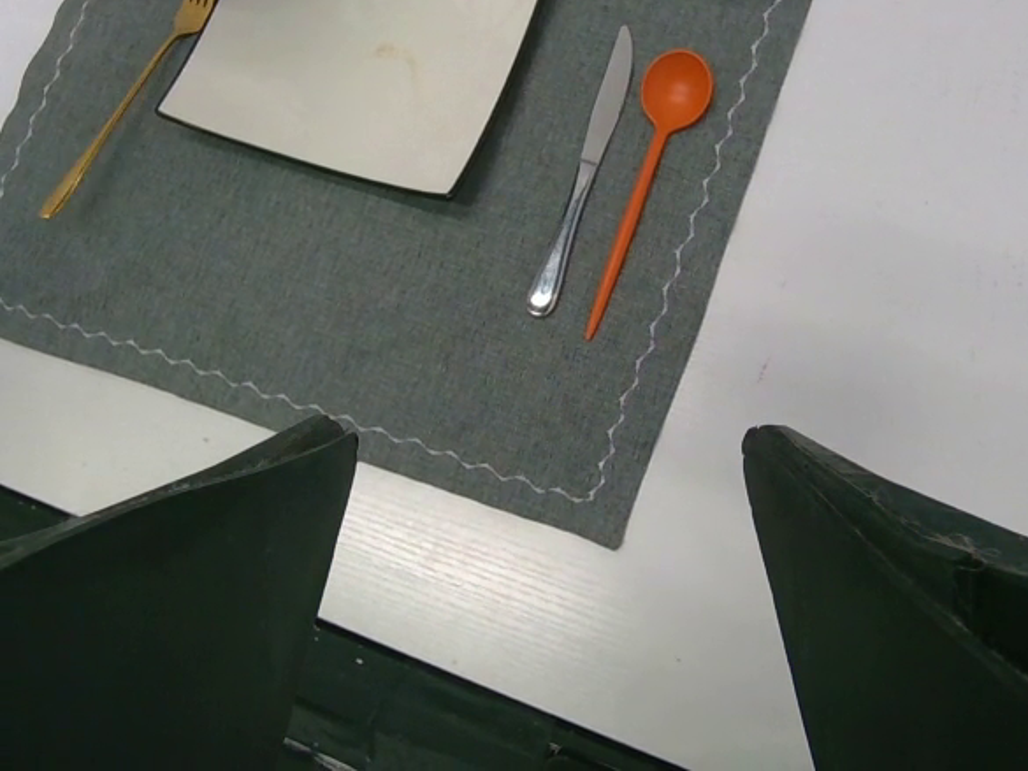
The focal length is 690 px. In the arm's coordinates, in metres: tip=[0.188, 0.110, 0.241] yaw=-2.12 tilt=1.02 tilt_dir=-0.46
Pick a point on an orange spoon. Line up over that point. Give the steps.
Orange spoon: pixel (677, 90)
Going straight down, the gripper lands at: (615, 439)
Gap right in the image: about 0.038 m
Gap up in the image: about 0.201 m
Image right, in the arm's axes = (cos(yaw), sin(yaw)) = (cos(-2.12), sin(-2.12)) = (-0.522, -0.853)
Image up, in the arm's axes = (-sin(yaw), cos(yaw)) = (0.853, -0.522)
Move = gap right * image right + gap up * image up = 0.038 * (-0.522, -0.853) + 0.201 * (0.853, -0.522) = (0.152, -0.137) m
Target = tip + move = (0.188, 0.110) + (0.152, -0.137) = (0.340, -0.027) m
Distance to move = sqrt(0.152^2 + (-0.137)^2) = 0.205 m
Lined up to begin with (within 0.02 m)? 0.205 >= 0.02, so no
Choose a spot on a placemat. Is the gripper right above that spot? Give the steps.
Placemat: pixel (252, 283)
Going straight down, the gripper lands at: (615, 439)
Gap right in the image: about -0.226 m
Gap up in the image: about 0.095 m
Image right, in the arm's axes = (cos(yaw), sin(yaw)) = (cos(-2.12), sin(-2.12)) = (-0.522, -0.853)
Image up, in the arm's axes = (-sin(yaw), cos(yaw)) = (0.853, -0.522)
Move = gap right * image right + gap up * image up = -0.226 * (-0.522, -0.853) + 0.095 * (0.853, -0.522) = (0.199, 0.143) m
Target = tip + move = (0.188, 0.110) + (0.199, 0.143) = (0.387, 0.253) m
Distance to move = sqrt(0.199^2 + 0.143^2) = 0.245 m
Lined up (within 0.02 m)? 0.245 >= 0.02, so no
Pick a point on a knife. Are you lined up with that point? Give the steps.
Knife: pixel (619, 72)
Going straight down, the gripper lands at: (615, 439)
Gap right in the image: about 0.003 m
Gap up in the image: about 0.219 m
Image right, in the arm's axes = (cos(yaw), sin(yaw)) = (cos(-2.12), sin(-2.12)) = (-0.522, -0.853)
Image up, in the arm's axes = (-sin(yaw), cos(yaw)) = (0.853, -0.522)
Move = gap right * image right + gap up * image up = 0.003 * (-0.522, -0.853) + 0.219 * (0.853, -0.522) = (0.185, -0.117) m
Target = tip + move = (0.188, 0.110) + (0.185, -0.117) = (0.373, -0.007) m
Distance to move = sqrt(0.185^2 + (-0.117)^2) = 0.219 m
Lined up (within 0.02 m)? 0.219 >= 0.02, so no
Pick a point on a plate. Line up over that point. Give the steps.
Plate: pixel (357, 50)
Going straight down, the gripper lands at: (615, 439)
Gap right in the image: about -0.162 m
Gap up in the image: about 0.244 m
Image right, in the arm's axes = (cos(yaw), sin(yaw)) = (cos(-2.12), sin(-2.12)) = (-0.522, -0.853)
Image up, in the arm's axes = (-sin(yaw), cos(yaw)) = (0.853, -0.522)
Move = gap right * image right + gap up * image up = -0.162 * (-0.522, -0.853) + 0.244 * (0.853, -0.522) = (0.293, 0.011) m
Target = tip + move = (0.188, 0.110) + (0.293, 0.011) = (0.481, 0.121) m
Distance to move = sqrt(0.293^2 + 0.011^2) = 0.293 m
Lined up to begin with (within 0.02 m)? 0.293 >= 0.02, so no
